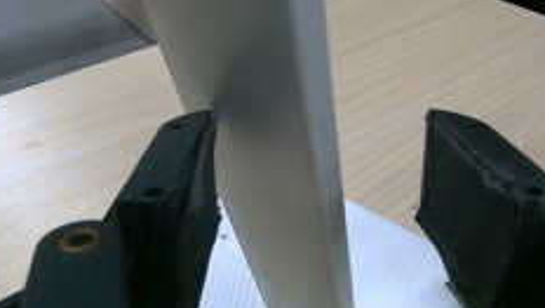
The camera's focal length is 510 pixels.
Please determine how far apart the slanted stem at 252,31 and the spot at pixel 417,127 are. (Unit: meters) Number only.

0.326

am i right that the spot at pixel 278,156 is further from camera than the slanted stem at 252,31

Yes.

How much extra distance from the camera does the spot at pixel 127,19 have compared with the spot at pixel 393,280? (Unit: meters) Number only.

1.742

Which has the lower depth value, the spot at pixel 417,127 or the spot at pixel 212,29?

spot at pixel 212,29

